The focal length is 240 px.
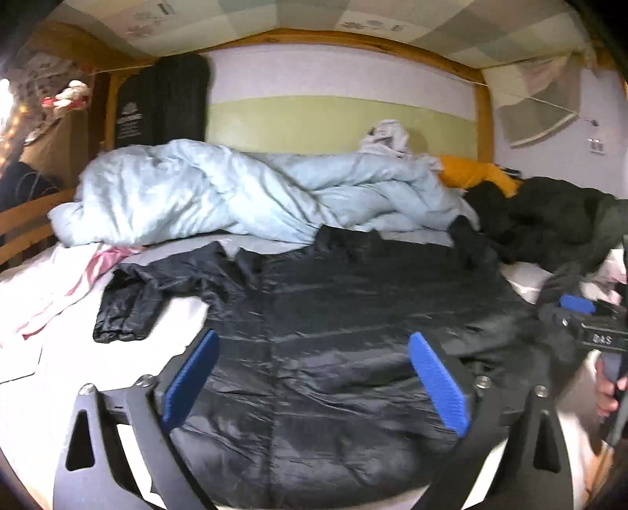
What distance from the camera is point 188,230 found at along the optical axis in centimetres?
65.5

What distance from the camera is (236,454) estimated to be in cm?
13.7

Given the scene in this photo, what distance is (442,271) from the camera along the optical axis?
43.6cm

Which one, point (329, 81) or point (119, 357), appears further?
point (329, 81)

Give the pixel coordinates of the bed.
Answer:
(35, 392)

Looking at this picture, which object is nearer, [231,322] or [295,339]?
[295,339]

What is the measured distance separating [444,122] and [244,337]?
52.57 inches

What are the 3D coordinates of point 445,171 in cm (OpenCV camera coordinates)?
(59.6, -40.6, 90.1)

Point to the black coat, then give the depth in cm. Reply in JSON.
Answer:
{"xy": [334, 306], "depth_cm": 33.7}

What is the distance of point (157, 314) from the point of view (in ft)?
1.04

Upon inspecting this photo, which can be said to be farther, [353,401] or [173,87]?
[173,87]

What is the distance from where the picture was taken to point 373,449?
136 millimetres

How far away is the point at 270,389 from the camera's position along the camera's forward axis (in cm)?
20.9

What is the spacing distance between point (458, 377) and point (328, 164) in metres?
0.72

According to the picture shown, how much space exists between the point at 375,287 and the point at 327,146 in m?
0.82

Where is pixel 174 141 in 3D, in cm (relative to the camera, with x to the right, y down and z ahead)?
(-47.0, -41.3, 65.0)

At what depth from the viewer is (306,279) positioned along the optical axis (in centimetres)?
42.7

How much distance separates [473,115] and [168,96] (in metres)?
1.57

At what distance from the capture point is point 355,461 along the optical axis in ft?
0.42
